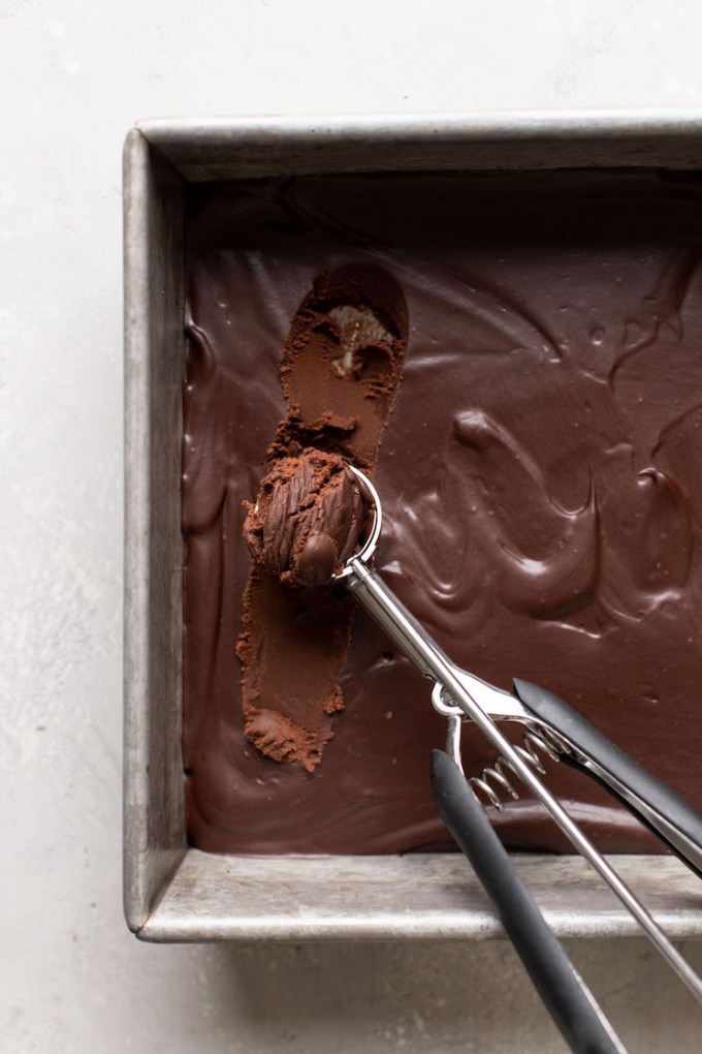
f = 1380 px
> What is the depth value of the metal spring coil? Round it. Tell me briefly.
Somewhere near 37 centimeters.
> What's the straight distance from the metal spring coil at x=504, y=763 over to pixel x=681, y=344? Round it. Answer in a sentence.
It comes to 12 centimeters.
> Depth of pixel x=406, y=98 from the viewer? Round it. Answer in a sentence.
I'd say 39 centimeters.
> I want to know how far pixel x=469, y=43 is from pixel x=24, y=154. Round it. Answer in a sentence.
They're about 13 centimeters apart.
> From the camera, how far is pixel x=469, y=43? Round it. Tell me briefly.
About 39 centimeters from the camera.
> I need to know: is pixel x=681, y=344 over 78 centimeters from the camera? (yes/no)
no
